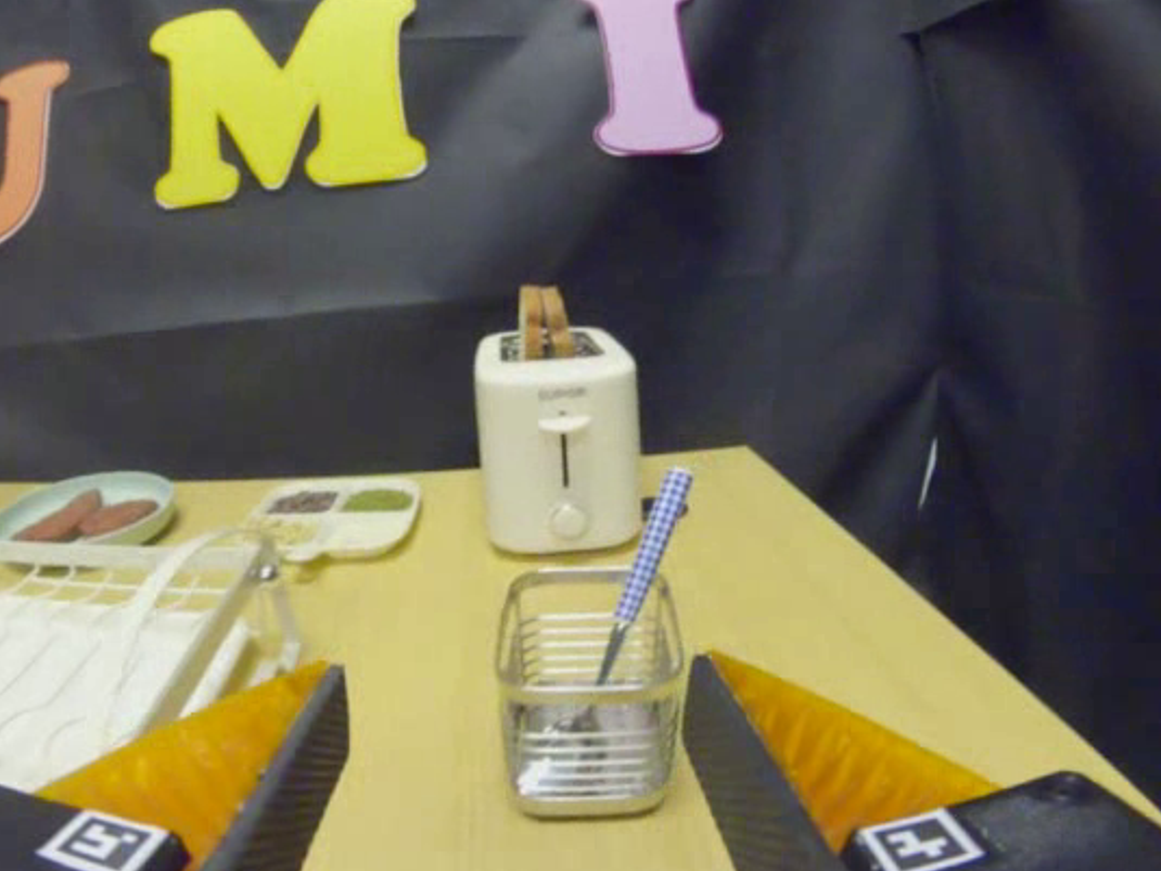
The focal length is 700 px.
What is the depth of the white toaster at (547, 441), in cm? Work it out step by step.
Actual size: about 11.7 cm
Opposite edges: (480, 445), (638, 436)
Apparent size = sqrt((638 - 480)^2 + (445 - 436)^2) = 158 px
Depth = focal length * actual size / apparent size = 700 * 11.7 / 158 = 51.8 cm
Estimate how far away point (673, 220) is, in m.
0.812
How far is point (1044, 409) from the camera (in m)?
0.633
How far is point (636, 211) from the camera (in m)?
0.804
